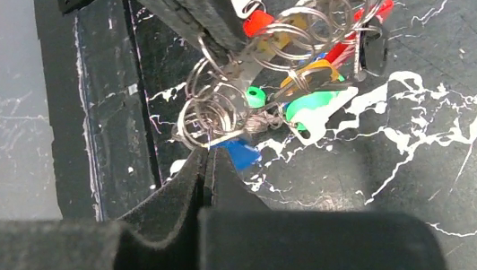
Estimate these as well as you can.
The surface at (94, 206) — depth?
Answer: Its depth is about 14.3 inches.
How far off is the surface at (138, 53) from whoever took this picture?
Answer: About 14.5 inches.
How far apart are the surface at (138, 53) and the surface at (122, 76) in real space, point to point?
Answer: About 1.1 inches, straight-line.
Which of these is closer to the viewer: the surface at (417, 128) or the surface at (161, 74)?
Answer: The closer one is the surface at (417, 128).
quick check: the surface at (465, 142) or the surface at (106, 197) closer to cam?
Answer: Closer: the surface at (465, 142)
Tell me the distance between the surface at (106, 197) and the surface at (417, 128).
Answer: approx 10.6 inches
